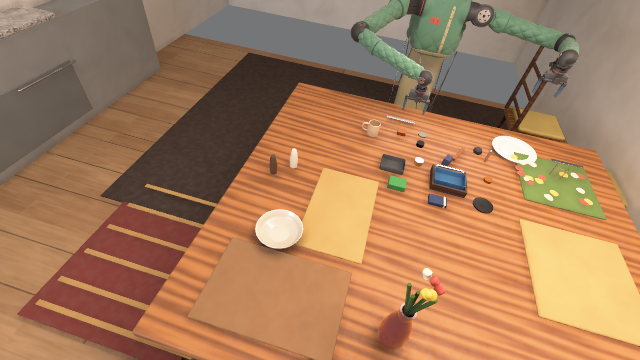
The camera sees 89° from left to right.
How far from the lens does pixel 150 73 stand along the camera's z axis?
3.584 m

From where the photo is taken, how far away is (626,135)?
2.268m

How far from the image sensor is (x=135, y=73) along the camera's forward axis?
3373 millimetres

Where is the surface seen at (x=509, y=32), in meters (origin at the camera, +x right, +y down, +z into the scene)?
(1.242, -0.967, 2.134)

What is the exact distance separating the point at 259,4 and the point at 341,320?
208.08 inches

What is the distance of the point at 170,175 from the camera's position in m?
2.589

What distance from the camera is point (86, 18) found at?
8.855 feet

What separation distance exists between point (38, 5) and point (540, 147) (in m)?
3.837

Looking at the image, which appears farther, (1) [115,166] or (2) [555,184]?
(1) [115,166]

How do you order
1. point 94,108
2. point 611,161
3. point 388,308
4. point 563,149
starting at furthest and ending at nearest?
1. point 94,108
2. point 611,161
3. point 563,149
4. point 388,308

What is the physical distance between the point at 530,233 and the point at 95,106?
3.524m

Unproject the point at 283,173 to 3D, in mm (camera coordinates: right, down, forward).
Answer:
(-188, -33, 1673)

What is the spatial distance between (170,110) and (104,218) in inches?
52.41

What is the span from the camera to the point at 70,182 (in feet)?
8.089

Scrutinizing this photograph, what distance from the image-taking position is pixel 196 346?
1.077 meters

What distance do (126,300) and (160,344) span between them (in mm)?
978

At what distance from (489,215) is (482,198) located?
0.103m

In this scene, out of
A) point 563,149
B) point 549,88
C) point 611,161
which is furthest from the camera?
point 549,88

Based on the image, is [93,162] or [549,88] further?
[549,88]

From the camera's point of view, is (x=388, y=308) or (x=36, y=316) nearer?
(x=388, y=308)

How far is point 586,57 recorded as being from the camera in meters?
2.988

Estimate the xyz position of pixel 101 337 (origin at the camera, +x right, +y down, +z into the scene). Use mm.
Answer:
(-1159, 836, 1728)

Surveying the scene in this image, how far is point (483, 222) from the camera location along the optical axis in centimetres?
156.8
